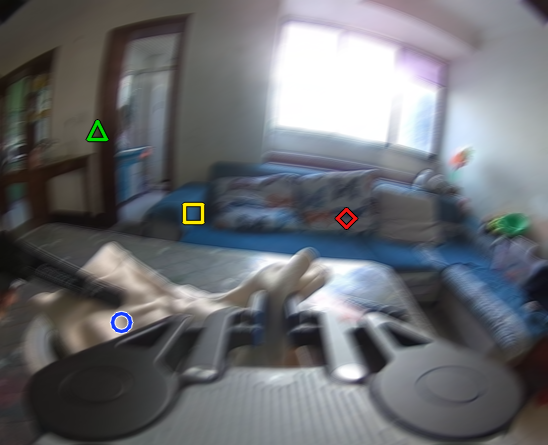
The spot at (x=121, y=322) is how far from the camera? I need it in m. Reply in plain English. The depth is 0.20 metres.
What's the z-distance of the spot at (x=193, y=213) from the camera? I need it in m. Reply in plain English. Somewhere near 1.50 metres.
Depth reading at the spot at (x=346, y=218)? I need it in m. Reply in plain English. Depth: 1.87 metres.
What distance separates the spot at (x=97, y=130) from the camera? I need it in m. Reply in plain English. I'd say 1.85 metres.
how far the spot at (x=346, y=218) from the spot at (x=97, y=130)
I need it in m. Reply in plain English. I get 2.41 metres.
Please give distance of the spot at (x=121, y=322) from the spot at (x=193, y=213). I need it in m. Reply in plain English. Looks like 1.37 metres.
